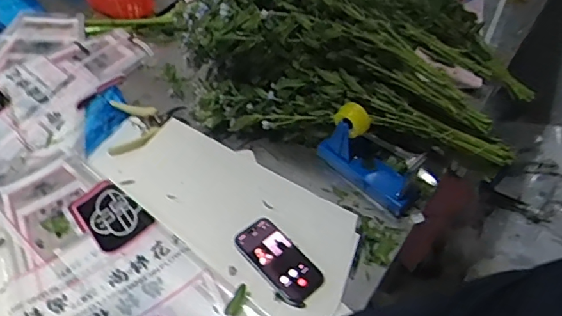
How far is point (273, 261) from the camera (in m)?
0.802
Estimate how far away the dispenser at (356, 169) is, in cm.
87.0
